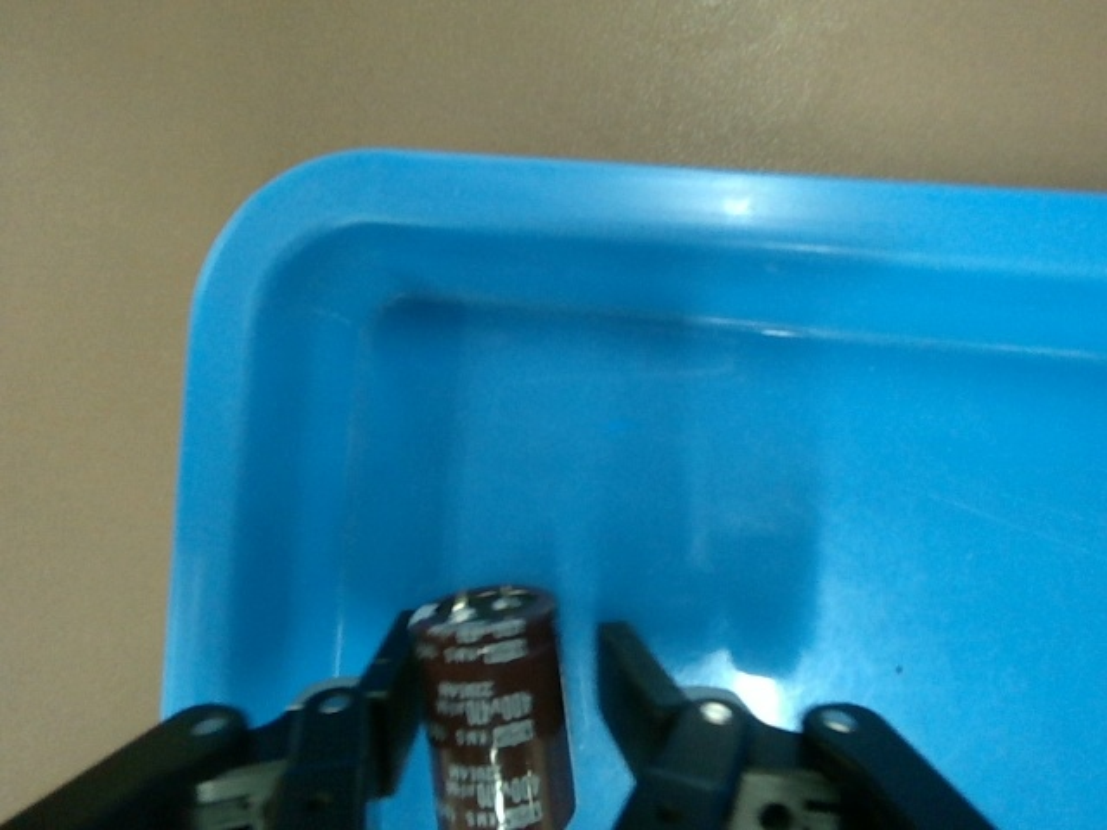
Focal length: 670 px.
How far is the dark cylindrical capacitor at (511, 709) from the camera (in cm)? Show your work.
Actual size: about 2.7 cm
Opposite edges: (425, 718), (562, 704)
Size in the image = sqrt((562 - 425)^2 + (718 - 704)^2) = 138 px
Depth = focal length * actual size / size in the image = 670 * 2.7 / 138 = 13.1 cm
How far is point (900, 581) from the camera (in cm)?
14.2
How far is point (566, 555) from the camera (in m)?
0.15
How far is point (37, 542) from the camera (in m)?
0.17
